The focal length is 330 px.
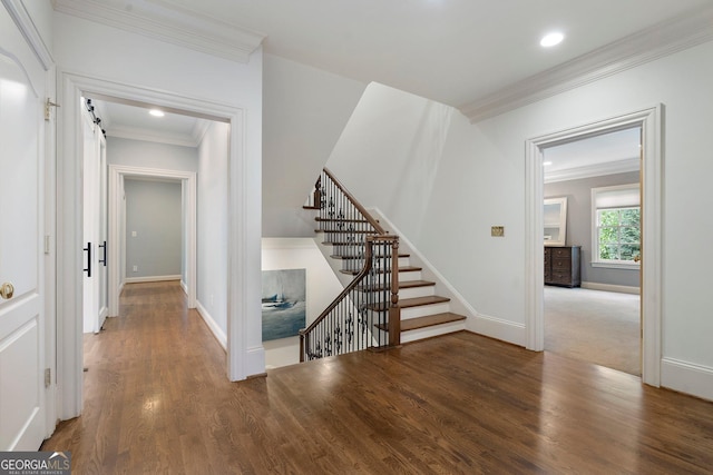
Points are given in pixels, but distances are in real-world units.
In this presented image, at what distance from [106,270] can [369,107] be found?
4.77 meters

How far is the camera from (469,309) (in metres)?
4.07

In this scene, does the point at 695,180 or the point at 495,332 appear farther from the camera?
the point at 495,332

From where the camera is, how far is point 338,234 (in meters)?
5.20

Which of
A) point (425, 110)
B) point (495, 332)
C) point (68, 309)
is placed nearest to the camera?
point (68, 309)

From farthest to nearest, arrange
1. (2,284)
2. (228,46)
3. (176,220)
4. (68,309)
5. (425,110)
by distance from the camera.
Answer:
(176,220)
(425,110)
(228,46)
(68,309)
(2,284)

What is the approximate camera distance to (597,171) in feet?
25.0

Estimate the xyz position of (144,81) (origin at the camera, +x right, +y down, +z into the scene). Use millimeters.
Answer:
(-1488, -1093, 2307)

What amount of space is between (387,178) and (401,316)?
251 cm

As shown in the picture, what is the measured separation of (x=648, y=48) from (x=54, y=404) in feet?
15.8

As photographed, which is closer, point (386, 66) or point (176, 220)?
point (386, 66)

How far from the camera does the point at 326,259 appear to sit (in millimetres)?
5289

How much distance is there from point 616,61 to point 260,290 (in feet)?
11.6

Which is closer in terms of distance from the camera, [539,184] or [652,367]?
[652,367]

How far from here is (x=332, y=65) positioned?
3.06 metres

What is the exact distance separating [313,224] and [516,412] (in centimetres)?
406

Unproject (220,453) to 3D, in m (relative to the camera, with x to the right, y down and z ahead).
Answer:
(-0.73, 1.15, 1.75)

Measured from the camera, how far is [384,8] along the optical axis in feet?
7.37

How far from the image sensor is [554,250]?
26.3ft

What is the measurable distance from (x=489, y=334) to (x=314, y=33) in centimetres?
353

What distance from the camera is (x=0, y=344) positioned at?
1388 mm

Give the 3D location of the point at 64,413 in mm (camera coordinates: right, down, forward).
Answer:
(-1840, 1108, 2070)

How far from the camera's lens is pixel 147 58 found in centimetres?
232
